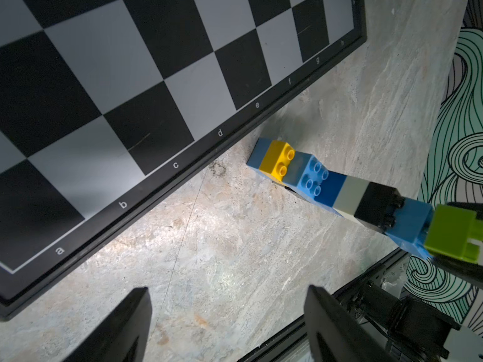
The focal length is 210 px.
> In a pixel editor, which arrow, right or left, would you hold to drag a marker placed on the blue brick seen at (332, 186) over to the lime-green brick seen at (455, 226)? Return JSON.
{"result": "right"}
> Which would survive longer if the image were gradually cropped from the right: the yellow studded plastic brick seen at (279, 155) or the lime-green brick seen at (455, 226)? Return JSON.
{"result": "the yellow studded plastic brick"}
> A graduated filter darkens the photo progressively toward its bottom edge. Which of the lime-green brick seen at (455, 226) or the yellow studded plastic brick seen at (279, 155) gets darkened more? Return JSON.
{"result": "the lime-green brick"}
